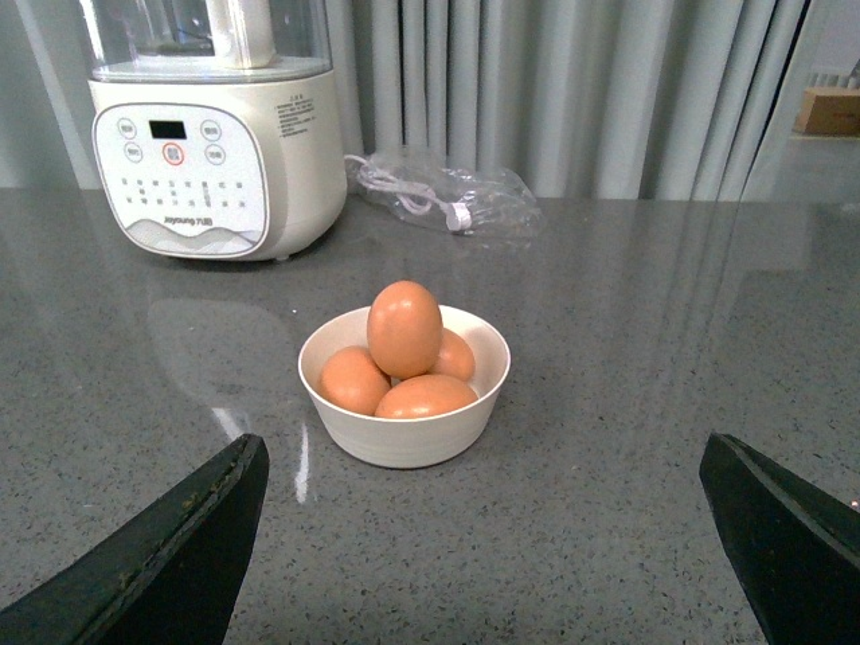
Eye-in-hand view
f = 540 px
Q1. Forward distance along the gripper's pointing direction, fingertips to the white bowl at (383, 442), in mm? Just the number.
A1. 130

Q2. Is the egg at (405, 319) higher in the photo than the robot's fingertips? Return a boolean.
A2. True

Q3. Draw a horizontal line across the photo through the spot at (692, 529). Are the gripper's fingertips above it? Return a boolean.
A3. True

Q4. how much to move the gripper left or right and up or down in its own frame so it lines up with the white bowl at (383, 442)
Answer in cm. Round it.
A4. left: 3, then down: 12

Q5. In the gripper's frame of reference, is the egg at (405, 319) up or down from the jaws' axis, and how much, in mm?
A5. down: 67

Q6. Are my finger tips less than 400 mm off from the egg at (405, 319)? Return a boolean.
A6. True

